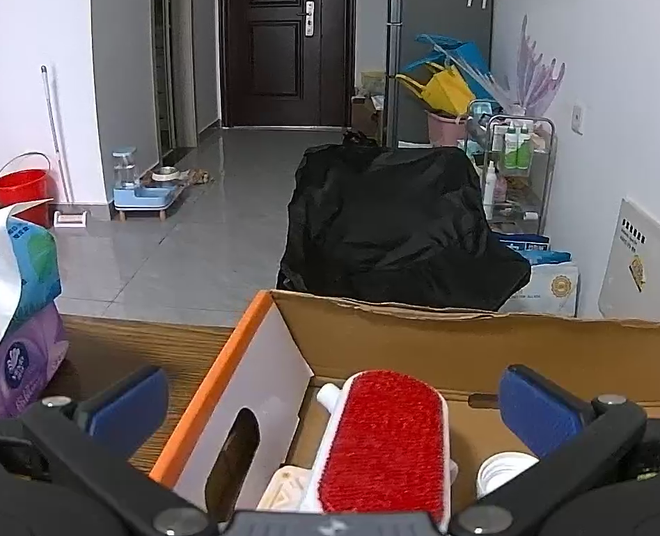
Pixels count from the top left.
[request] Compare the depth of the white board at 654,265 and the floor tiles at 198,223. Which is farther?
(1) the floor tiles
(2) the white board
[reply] (1)
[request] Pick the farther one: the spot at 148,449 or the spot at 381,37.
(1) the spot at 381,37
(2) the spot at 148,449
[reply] (1)
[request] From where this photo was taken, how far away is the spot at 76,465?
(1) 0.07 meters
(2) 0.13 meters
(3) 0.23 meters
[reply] (1)
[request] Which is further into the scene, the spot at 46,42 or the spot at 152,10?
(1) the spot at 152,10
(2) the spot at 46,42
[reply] (1)
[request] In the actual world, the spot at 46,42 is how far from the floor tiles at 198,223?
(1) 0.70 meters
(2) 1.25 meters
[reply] (2)
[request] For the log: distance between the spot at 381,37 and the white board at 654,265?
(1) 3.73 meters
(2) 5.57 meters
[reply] (1)
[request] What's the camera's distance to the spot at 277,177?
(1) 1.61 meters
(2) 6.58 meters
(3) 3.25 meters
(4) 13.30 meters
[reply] (3)
